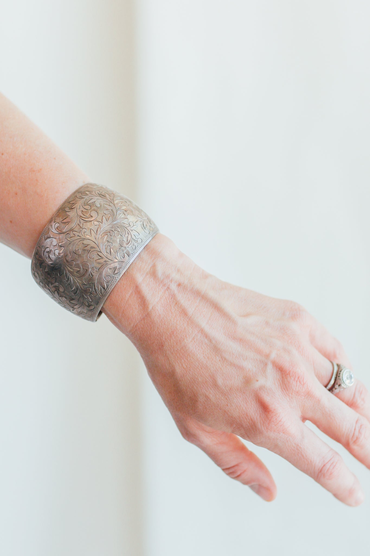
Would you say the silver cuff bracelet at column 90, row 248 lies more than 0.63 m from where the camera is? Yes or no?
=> no
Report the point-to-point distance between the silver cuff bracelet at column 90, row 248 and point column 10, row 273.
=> 0.145 m
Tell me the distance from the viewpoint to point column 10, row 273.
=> 0.435 m
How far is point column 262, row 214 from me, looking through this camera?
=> 0.458 m
